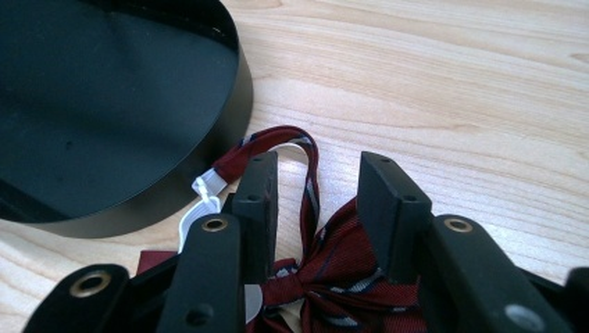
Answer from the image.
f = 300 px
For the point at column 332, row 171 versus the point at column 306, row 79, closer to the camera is the point at column 332, row 171.
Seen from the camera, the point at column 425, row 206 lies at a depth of three inches.
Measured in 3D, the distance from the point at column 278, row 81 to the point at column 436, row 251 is five inches.
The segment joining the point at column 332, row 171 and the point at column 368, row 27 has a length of four inches.
